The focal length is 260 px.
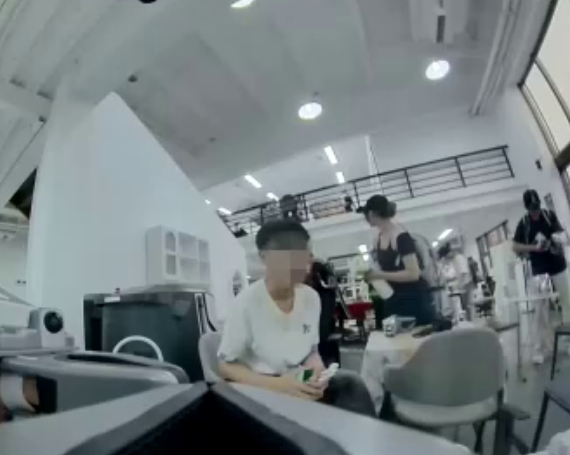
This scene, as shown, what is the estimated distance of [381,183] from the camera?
631.9cm

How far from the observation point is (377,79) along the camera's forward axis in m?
5.604

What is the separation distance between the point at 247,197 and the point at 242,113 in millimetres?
2339

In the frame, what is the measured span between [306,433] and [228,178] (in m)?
7.339

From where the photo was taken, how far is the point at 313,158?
686.1 centimetres

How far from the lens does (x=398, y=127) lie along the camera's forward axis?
21.046 feet

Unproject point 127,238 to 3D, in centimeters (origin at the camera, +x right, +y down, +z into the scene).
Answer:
(-162.1, 9.7, 239.8)

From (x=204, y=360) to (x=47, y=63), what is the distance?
213.4 centimetres

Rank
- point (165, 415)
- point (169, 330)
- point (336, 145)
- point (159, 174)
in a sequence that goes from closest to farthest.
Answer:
point (165, 415) < point (169, 330) < point (159, 174) < point (336, 145)

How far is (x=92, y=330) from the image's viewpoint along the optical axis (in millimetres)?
1159

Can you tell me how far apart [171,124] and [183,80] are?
1253mm

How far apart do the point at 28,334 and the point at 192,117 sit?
6.450 metres

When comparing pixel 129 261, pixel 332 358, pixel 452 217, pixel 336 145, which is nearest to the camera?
pixel 332 358

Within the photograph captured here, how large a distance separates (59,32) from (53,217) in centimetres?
119.2

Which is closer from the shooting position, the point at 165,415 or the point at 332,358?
the point at 165,415

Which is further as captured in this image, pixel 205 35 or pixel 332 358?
pixel 205 35

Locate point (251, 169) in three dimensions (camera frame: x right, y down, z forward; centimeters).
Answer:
(-86.0, -155.2, 691.6)

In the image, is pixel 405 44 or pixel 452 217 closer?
pixel 405 44

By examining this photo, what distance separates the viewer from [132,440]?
0.049 m

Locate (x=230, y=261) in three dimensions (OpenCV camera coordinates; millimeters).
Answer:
(-975, 613, 4649)

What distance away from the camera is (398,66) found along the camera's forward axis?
5.297 metres

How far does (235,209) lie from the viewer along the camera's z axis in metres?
7.478

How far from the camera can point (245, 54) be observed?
4593 mm
